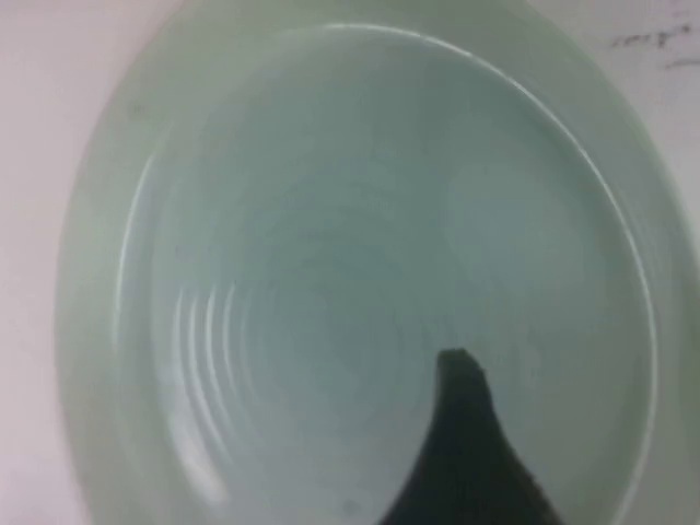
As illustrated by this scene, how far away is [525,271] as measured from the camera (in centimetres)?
16.7

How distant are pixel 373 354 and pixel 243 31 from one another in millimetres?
111

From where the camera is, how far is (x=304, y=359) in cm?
20.3

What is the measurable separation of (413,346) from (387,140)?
2.30 inches

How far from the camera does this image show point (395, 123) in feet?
0.610

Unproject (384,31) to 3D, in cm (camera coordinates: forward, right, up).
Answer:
(18.8, 1.2, 6.8)

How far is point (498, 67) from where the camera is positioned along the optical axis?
0.171 metres

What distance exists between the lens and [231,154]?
0.219 meters

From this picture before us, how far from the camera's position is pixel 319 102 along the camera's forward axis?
0.200 m

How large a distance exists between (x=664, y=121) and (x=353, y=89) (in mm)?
84

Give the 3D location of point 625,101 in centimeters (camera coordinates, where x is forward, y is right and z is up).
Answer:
(15.3, 6.5, 3.9)

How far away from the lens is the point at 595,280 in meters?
0.158

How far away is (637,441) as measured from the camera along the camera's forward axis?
15.3 centimetres

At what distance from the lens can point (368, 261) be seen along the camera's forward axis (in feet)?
0.626

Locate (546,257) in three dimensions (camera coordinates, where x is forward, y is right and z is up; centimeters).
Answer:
(16.4, 5.1, 0.3)

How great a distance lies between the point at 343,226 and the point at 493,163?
4.8 centimetres

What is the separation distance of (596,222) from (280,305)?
3.82 inches

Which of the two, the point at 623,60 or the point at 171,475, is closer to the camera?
the point at 623,60

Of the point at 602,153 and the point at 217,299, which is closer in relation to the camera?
the point at 602,153

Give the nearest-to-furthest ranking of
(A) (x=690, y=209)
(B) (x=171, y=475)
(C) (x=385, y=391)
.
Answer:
(A) (x=690, y=209) < (C) (x=385, y=391) < (B) (x=171, y=475)

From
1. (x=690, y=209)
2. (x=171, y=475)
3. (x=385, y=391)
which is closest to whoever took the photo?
(x=690, y=209)

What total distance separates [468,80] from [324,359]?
90mm

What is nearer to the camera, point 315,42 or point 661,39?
point 661,39
